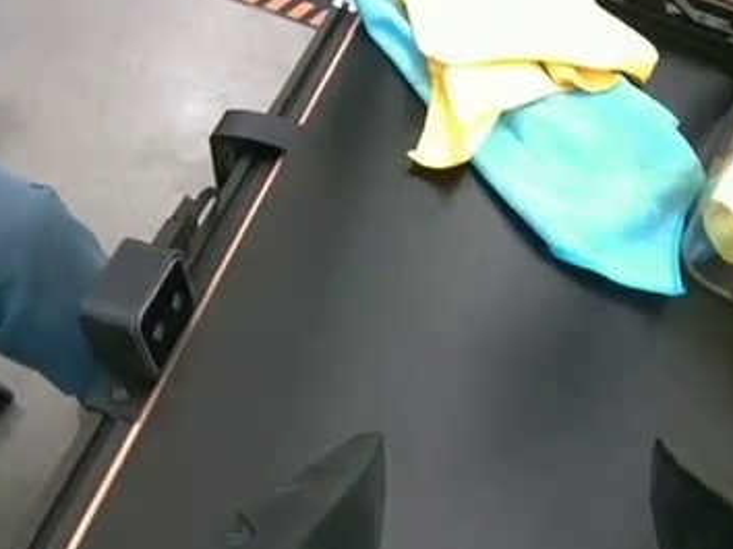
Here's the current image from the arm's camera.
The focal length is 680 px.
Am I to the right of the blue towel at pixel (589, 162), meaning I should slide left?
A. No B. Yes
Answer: A.
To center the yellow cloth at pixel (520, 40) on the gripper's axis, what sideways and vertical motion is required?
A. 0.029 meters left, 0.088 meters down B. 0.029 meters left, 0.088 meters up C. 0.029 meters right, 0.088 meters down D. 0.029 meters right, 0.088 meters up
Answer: D.
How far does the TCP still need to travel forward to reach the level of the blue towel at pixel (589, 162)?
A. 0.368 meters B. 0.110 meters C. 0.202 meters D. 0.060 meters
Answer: A.
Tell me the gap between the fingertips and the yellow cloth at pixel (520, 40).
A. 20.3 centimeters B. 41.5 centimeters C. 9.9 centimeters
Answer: B.
